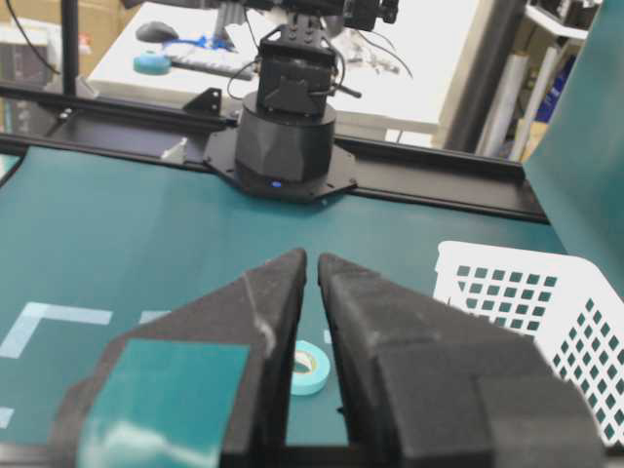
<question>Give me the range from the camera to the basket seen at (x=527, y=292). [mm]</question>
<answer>587 mm</answer>
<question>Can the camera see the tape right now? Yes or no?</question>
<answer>yes</answer>
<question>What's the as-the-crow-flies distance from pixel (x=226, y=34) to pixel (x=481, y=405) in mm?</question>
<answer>1432 mm</answer>
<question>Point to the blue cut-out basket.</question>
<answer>I can't tell, because I don't see any blue cut-out basket.</answer>
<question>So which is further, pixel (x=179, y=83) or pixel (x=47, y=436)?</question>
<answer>pixel (x=179, y=83)</answer>
